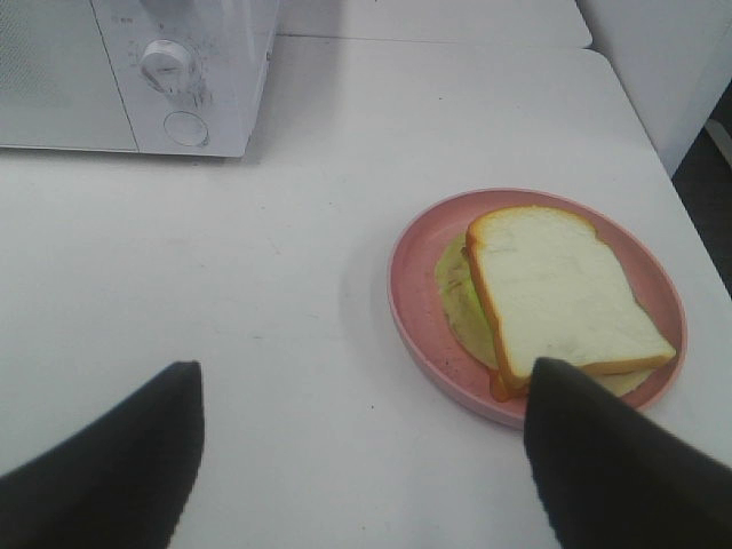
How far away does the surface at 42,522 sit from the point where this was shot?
6.4 centimetres, roughly.
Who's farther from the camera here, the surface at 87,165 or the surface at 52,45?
The more distant is the surface at 87,165.
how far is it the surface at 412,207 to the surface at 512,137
Around 14.9 centimetres, point to point.
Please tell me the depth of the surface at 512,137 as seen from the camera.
The depth is 57.4 centimetres.
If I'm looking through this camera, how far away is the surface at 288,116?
About 58.2 centimetres.
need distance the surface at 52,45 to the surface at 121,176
~12.1 centimetres
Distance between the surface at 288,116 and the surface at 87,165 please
I get 19.3 centimetres.
